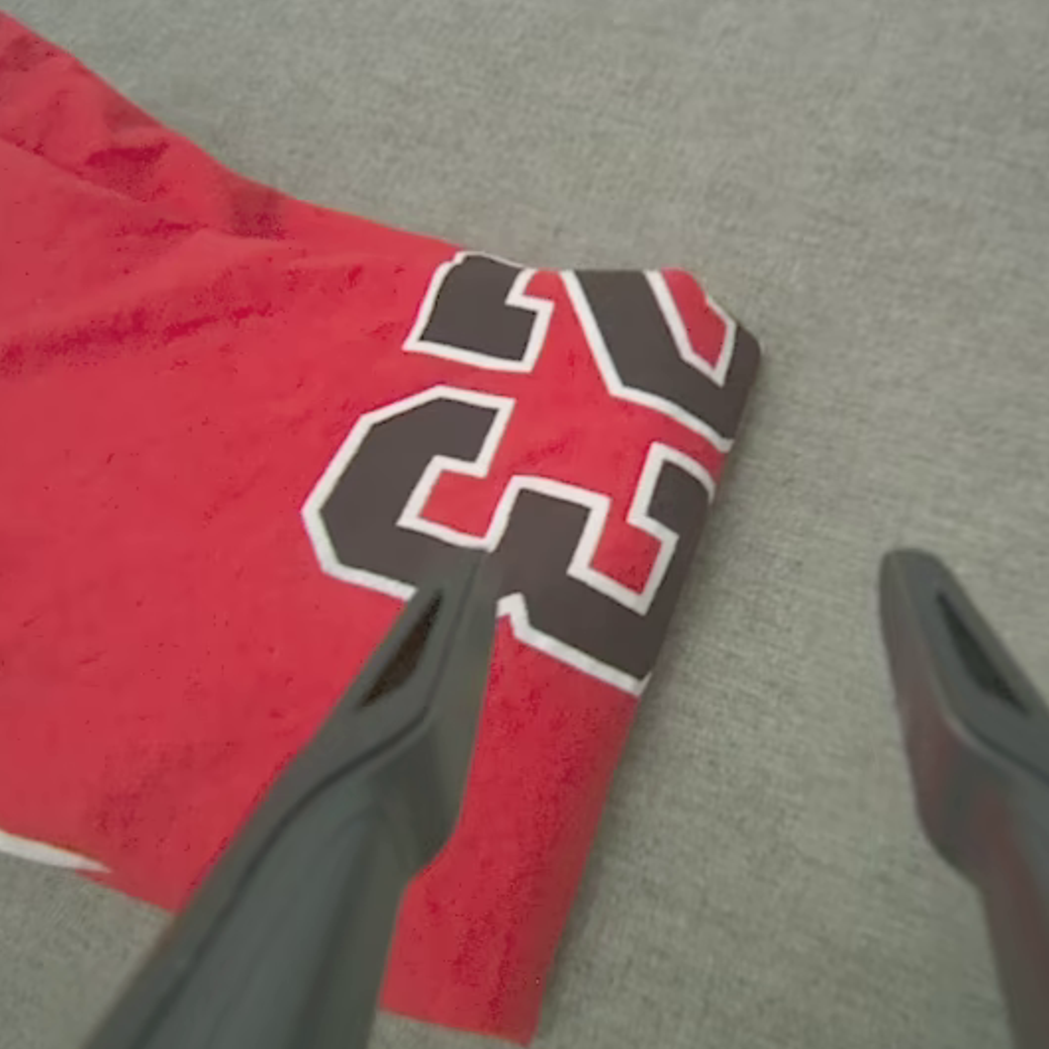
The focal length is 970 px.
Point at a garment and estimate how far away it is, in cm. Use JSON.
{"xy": [64, 491], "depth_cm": 18.3}
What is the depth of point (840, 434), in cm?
20.6
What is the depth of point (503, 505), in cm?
17.5
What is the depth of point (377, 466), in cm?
18.1
